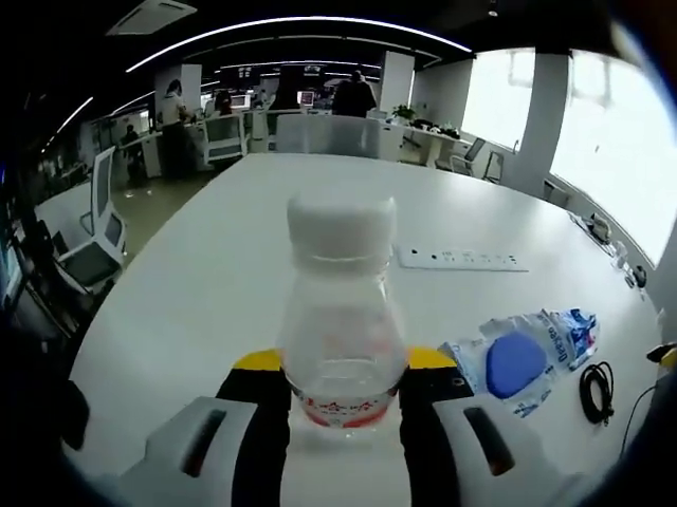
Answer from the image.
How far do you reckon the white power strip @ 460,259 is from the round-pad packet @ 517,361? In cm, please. 20.0
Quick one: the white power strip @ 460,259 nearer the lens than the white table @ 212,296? Nope.
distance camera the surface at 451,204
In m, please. 0.529
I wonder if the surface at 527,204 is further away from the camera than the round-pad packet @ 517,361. Yep.
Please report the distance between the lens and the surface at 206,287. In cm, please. 24.2
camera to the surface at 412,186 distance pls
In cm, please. 59.4
